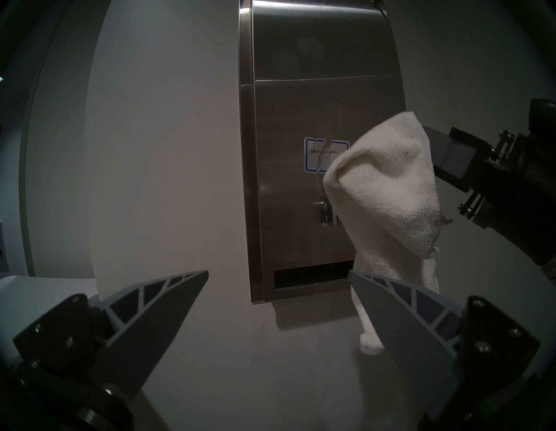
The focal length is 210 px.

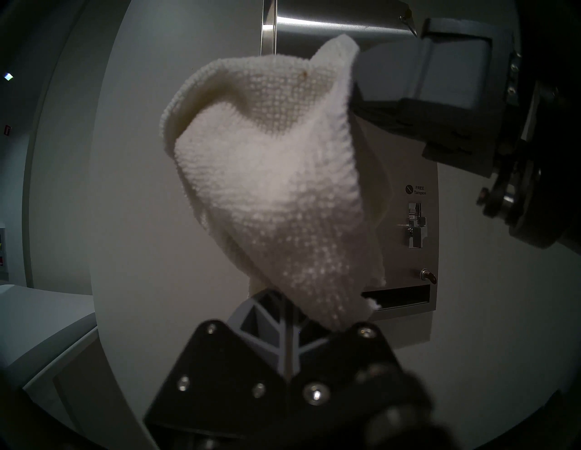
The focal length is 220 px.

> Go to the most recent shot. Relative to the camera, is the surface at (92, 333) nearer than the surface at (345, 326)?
no
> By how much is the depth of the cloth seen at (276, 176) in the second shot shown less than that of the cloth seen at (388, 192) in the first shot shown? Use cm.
7.9 centimeters
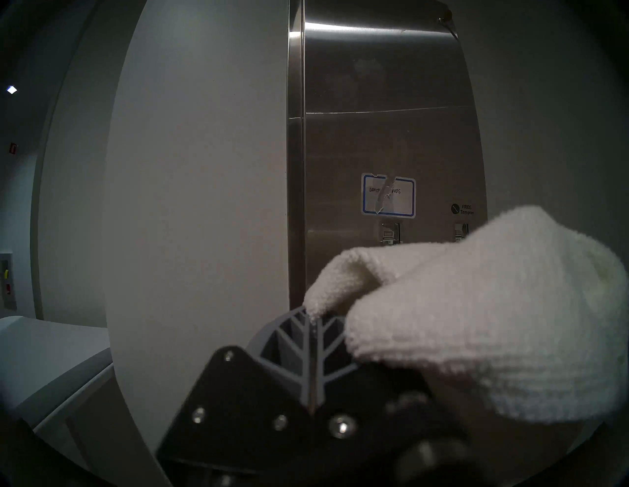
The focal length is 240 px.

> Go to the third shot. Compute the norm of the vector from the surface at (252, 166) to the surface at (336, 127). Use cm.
13.4 centimeters
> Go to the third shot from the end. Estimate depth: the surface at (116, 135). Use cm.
32.3 centimeters
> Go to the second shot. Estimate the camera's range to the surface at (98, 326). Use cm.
31.6 centimeters
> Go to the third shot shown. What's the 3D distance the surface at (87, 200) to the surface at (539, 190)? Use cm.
110.7 centimeters
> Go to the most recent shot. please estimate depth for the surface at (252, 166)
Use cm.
34.8 centimeters
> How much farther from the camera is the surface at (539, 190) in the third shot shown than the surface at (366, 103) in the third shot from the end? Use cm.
8.5 centimeters
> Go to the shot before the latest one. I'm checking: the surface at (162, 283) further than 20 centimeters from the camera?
yes
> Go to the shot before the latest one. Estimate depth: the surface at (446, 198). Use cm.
43.4 centimeters
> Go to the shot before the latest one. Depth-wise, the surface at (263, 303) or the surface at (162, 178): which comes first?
the surface at (263, 303)
